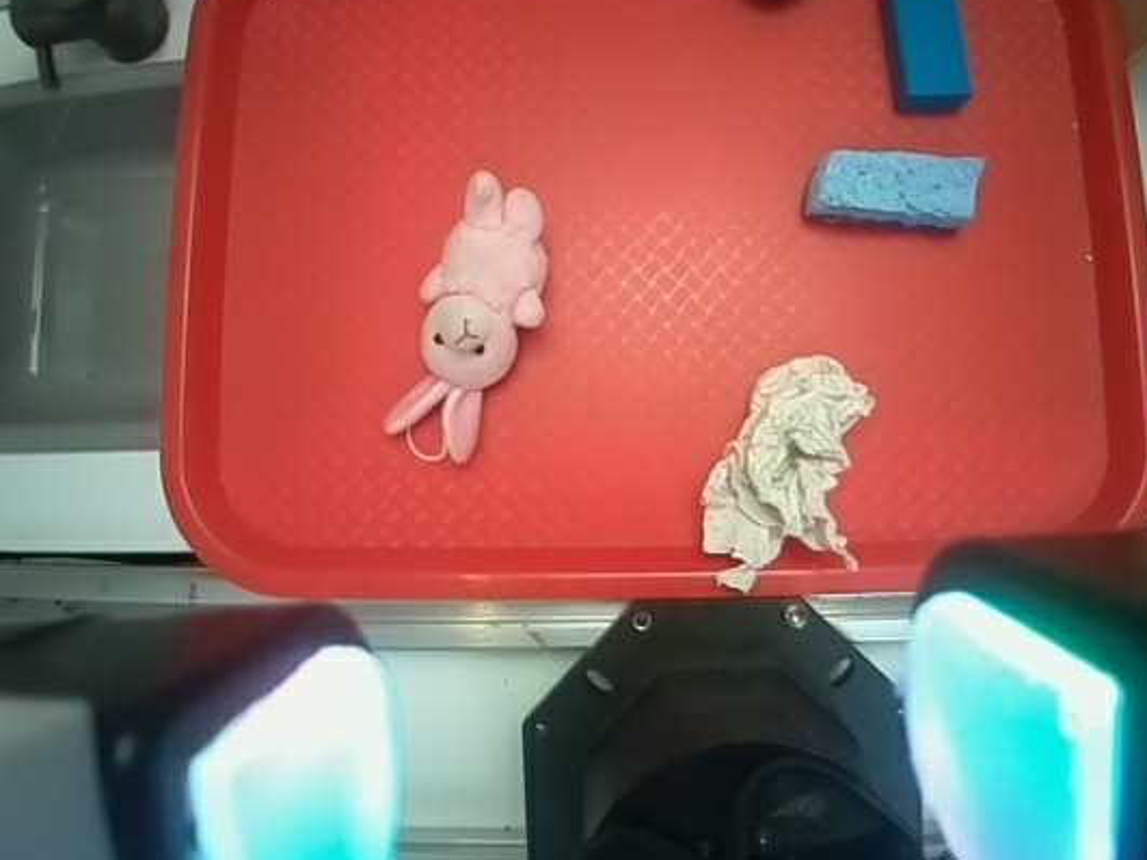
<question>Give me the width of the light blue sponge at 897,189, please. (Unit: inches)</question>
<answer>Around 1.2 in</answer>
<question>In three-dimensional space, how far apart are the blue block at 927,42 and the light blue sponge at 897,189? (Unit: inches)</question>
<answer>Around 2.8 in</answer>
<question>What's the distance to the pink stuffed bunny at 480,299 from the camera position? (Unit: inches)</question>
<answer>Around 11.0 in</answer>
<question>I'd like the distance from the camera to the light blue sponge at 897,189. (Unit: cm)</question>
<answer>Around 28.4 cm</answer>
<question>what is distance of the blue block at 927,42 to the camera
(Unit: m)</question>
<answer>Around 0.296 m</answer>
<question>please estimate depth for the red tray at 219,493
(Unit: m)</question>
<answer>Around 0.288 m</answer>
